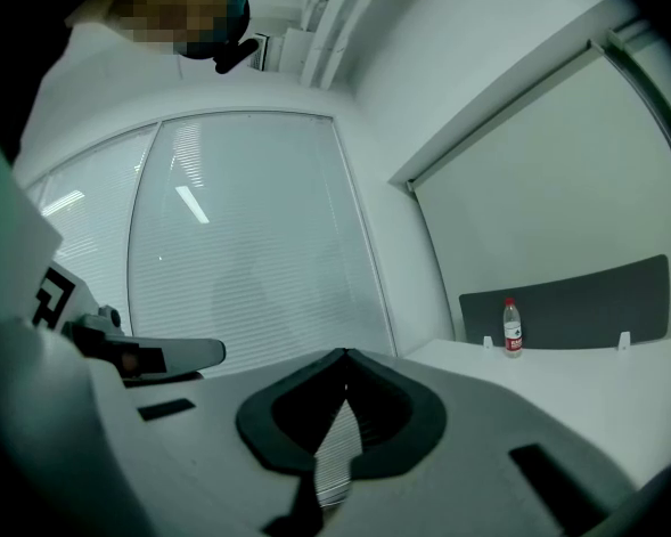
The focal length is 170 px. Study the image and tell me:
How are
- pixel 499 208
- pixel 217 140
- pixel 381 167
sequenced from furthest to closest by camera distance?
pixel 381 167
pixel 217 140
pixel 499 208

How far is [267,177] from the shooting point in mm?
776

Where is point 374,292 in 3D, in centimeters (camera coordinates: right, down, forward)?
(19.6, 12.2, 85.0)

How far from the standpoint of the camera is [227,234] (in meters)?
0.669

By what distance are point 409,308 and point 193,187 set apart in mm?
1255

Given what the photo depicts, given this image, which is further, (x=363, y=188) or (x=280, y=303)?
(x=363, y=188)

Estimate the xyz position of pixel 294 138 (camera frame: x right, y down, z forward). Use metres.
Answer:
(-0.257, -0.782, 0.876)

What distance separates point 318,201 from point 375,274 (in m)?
0.480

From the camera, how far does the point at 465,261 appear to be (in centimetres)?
76.4

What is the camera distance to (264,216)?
29.13 inches

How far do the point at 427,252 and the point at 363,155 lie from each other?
2.493 ft

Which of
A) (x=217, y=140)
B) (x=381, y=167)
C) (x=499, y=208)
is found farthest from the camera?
(x=381, y=167)

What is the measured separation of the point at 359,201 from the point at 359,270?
0.400m

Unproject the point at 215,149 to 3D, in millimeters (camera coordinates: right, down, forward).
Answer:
(-648, -625, 704)

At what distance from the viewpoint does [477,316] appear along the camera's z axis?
581mm

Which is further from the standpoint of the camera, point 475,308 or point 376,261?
point 376,261

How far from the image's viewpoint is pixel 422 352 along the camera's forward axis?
2.515 ft

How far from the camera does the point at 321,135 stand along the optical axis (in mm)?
948

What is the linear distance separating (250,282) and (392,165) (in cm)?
102.7

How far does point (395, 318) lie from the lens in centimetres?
83.0

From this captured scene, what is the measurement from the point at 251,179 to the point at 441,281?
4.074 ft

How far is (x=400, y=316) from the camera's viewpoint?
842 mm

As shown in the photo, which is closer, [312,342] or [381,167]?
[312,342]
